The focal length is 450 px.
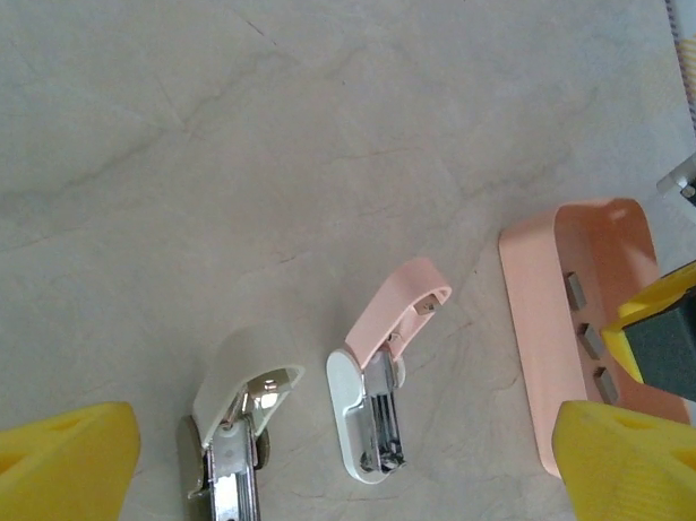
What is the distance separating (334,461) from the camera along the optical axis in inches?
8.09

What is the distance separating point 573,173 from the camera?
0.370 meters

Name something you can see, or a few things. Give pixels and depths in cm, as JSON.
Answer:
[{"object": "stapler", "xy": [383, 381], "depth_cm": 20.0}, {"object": "table", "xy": [214, 155], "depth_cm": 19.4}]

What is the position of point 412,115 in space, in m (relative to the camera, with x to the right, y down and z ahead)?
(0.039, -0.088, 0.270)

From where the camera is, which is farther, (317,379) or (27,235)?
(317,379)

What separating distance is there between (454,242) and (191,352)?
0.550ft

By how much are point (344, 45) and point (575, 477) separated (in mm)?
233

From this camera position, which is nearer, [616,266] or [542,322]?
[542,322]

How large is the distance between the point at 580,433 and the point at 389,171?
0.188 metres

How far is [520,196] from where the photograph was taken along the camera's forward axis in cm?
32.1

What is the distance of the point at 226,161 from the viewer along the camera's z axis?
19.7 centimetres

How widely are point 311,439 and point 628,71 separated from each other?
0.501m

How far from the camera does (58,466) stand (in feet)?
0.224

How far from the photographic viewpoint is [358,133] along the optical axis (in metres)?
0.243

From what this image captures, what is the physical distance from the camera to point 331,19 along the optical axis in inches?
9.62

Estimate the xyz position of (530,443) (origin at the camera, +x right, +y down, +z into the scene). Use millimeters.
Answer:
(118, 118, 287)

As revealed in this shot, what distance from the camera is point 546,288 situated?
0.866ft

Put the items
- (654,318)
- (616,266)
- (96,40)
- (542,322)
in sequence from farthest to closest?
(616,266)
(542,322)
(654,318)
(96,40)
